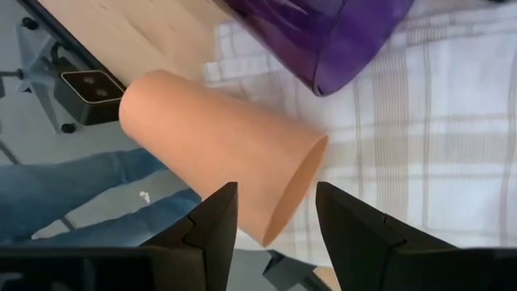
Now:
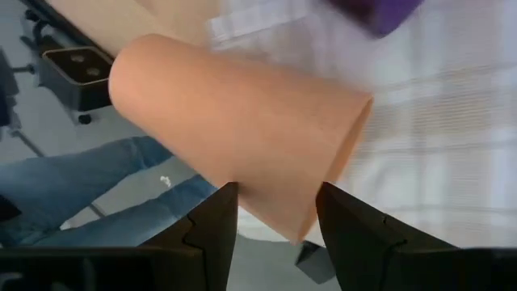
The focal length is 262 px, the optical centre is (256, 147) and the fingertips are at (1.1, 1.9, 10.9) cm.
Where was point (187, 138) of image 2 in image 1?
[181, 155]
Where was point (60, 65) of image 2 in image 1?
[74, 85]
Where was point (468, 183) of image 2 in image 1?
[394, 206]
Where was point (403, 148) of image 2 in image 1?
[347, 176]
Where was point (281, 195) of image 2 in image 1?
[254, 205]
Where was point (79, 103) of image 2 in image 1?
[86, 118]
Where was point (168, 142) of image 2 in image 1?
[164, 157]
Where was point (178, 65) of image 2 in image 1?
[179, 99]
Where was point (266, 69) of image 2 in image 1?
[248, 107]
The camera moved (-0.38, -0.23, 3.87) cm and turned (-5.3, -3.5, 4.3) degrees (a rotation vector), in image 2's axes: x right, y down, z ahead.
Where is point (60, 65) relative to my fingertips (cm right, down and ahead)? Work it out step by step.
Match in image 1: (74, 85)
Lens distortion: small
Corrected for the turn = (74, 85) rotated by (5.3, 3.5, -4.3) degrees = (88, 75)
Parallax in x = 88 − 60 = 28 px
Pixels from centre = 88 − 256 = -168 px
Depth = (focal length × move right − pixels from centre × move ahead) / parallax = (262 × (-0.38) − (-168) × 3.87) / 28 = (-99.56 − (-650.16)) / 28 = 550.6 / 28 = 19.7 cm
Right of the camera ≈ -15.0 cm
Down from the camera ≈ -6.3 cm
From the fingertips = (right, down, depth) − fingertips = (-15.0, -6.3, 19.7) − (1.1, 1.9, 10.9) = (-16.1, -8.2, 8.8) cm
Between the fingers? no
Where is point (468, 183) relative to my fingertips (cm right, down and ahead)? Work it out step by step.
Match in image 1: (394, 206)
Lens distortion: small
Corrected for the turn = (394, 206) rotated by (5.3, 3.5, -4.3) degrees = (416, 171)
Parallax in x = 416 − 468 = -52 px
Pixels from centre = 416 − 256 = 160 px
Depth = (focal length × move right − pixels from centre × move ahead) / parallax = (262 × (-0.38) − 160 × 3.87) / (-52) = (-99.56 − 619.2) / (-52) = -718.76 / (-52) = 13.8 cm
Right of the camera = (x − centre x) × depth / focal length = (468 − 256) × 13.8 / 262 = 11.2 cm
Down from the camera = (y − centre y) × depth / focal length = (183 − 147) × 13.8 / 262 = 1.9 cm
From the fingertips = (right, down, depth) − fingertips = (11.2, 1.9, 13.8) − (1.1, 1.9, 10.9) = (10.1, 0.0, 2.9) cm
Between the fingers? no
